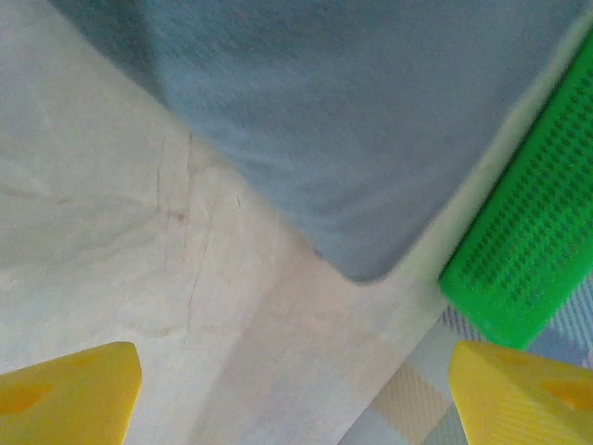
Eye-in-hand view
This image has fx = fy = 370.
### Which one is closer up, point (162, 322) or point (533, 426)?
point (533, 426)

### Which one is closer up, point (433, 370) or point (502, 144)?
point (502, 144)

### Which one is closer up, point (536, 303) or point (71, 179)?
point (71, 179)

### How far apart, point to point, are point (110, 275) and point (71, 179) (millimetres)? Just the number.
36

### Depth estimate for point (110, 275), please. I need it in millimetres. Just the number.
115

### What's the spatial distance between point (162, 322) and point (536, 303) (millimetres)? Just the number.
308

